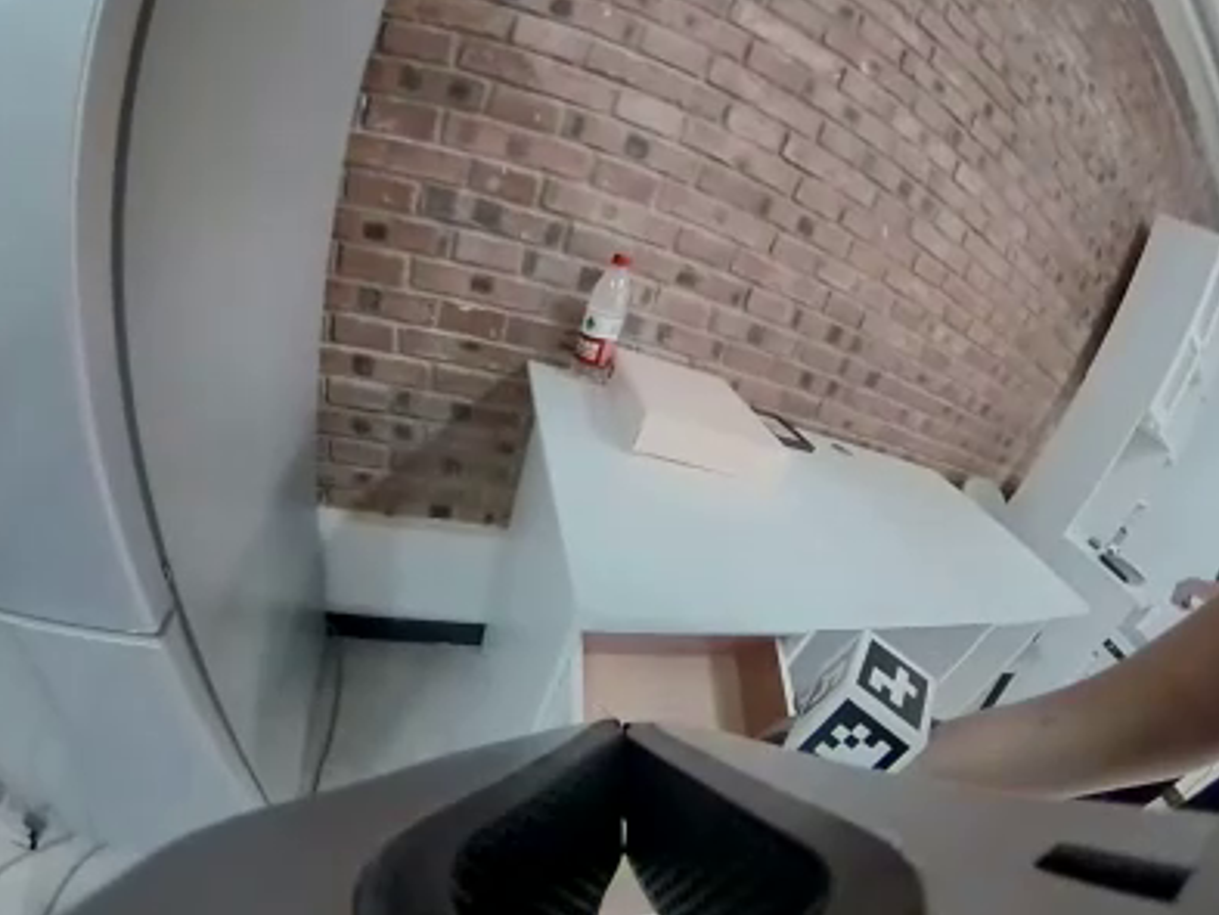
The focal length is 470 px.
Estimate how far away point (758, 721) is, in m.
0.590
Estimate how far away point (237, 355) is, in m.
0.371
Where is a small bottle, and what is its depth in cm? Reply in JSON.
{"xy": [609, 305], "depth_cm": 75.2}
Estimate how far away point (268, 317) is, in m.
0.430
